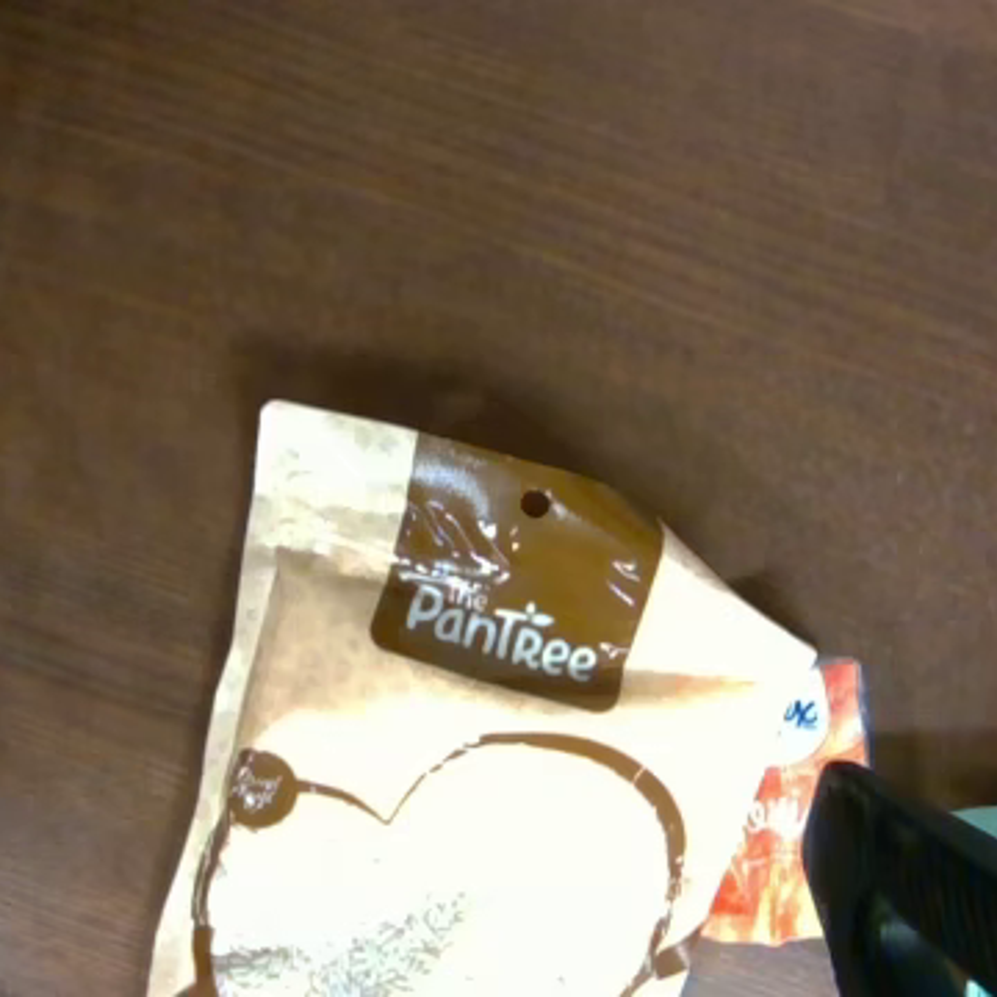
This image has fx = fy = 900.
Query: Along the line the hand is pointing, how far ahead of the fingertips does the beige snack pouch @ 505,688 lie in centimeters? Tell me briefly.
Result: I'd say 12.7cm.
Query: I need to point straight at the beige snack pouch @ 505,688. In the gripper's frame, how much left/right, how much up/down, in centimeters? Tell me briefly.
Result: Move the gripper 3.8cm right and 8.2cm down.
